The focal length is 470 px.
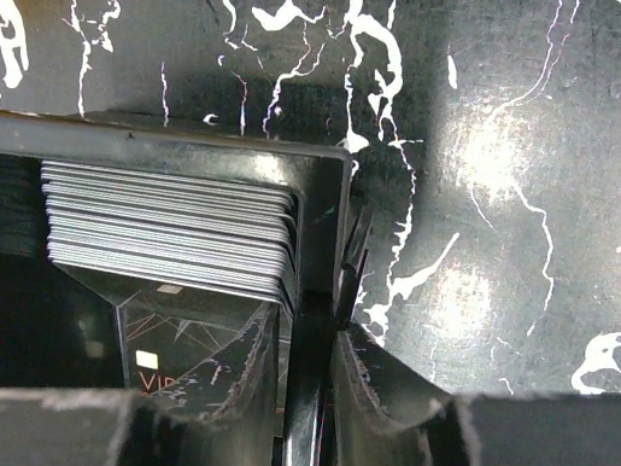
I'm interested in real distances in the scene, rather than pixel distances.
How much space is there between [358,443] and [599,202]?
13.8 centimetres

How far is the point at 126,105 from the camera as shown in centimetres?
18.6

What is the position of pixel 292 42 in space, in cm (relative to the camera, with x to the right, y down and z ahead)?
(-0.6, -6.5, 16.6)

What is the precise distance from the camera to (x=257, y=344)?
0.107 metres

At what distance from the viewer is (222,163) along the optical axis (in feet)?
0.334

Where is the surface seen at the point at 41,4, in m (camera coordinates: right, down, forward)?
(-0.101, -0.085, 0.180)

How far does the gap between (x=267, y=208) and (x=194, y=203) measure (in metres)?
0.024

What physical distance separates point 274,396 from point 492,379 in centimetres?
11.4

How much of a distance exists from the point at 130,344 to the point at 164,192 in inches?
4.21

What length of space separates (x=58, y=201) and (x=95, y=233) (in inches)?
0.63

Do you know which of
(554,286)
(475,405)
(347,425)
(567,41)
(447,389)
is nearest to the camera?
(475,405)

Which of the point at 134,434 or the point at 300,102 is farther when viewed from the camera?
the point at 300,102

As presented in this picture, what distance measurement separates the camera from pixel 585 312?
17.5 cm

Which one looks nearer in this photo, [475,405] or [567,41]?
[475,405]

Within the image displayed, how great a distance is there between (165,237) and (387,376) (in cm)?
9.4

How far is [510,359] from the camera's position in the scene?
0.616 ft

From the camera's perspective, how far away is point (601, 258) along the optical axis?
16.8 centimetres

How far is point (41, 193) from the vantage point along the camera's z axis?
0.159 metres

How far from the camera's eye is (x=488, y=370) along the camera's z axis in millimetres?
192

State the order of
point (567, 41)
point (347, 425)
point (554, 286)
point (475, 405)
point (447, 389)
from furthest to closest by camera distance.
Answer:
point (447, 389), point (554, 286), point (567, 41), point (347, 425), point (475, 405)

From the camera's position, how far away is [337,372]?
107 millimetres

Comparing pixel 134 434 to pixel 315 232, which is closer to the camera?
pixel 134 434

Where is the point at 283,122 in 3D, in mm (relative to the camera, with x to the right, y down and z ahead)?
(-10, -40, 176)
